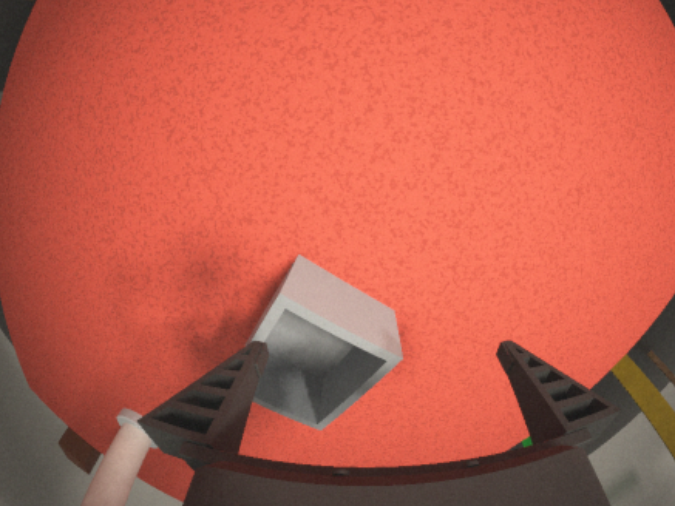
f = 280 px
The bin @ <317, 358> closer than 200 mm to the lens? no
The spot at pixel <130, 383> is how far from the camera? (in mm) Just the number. 298
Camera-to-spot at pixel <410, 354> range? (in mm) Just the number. 232
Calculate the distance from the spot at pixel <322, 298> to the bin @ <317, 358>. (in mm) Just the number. 91
